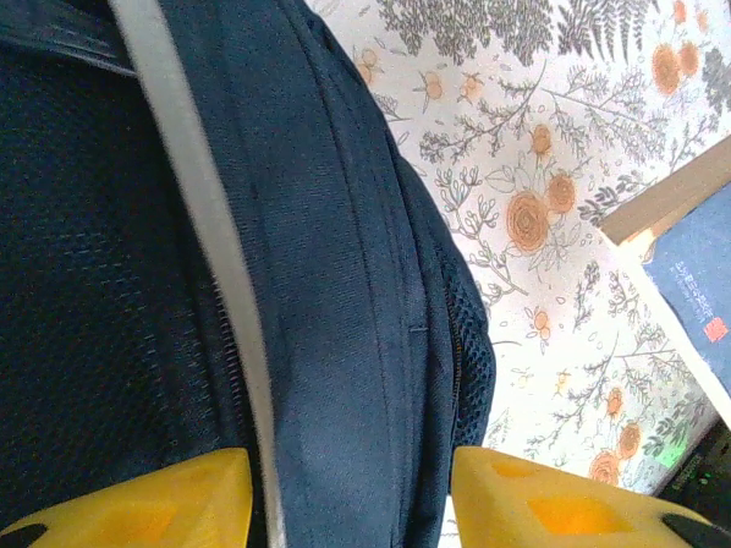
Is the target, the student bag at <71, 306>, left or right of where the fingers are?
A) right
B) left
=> B
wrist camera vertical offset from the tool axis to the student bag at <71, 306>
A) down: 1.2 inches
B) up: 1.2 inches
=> B
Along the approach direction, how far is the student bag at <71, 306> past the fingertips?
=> 0.3 inches.
